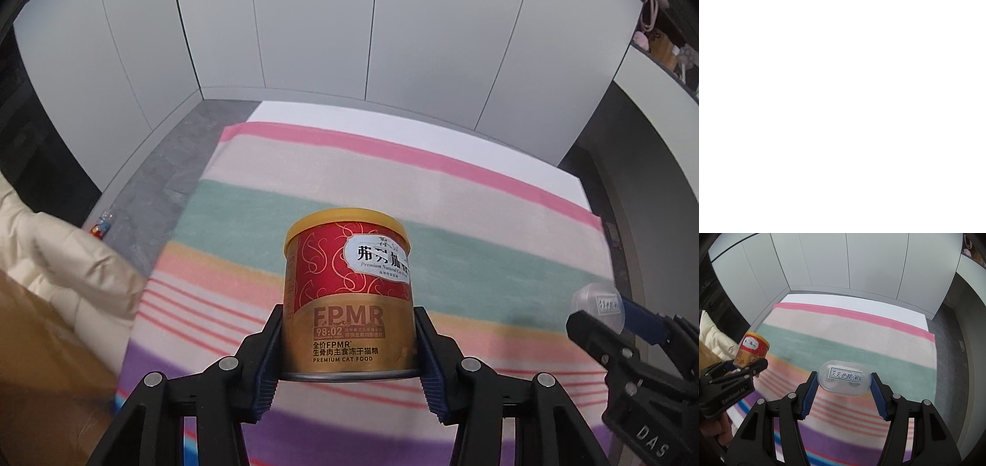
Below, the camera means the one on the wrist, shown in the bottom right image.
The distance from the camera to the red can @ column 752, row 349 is 13 cm.
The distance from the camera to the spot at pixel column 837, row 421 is 17 cm.
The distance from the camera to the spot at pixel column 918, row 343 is 23 cm.
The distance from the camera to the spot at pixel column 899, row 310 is 30 cm.
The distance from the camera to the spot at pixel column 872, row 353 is 23 cm.
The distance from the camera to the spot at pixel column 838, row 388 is 11 cm.
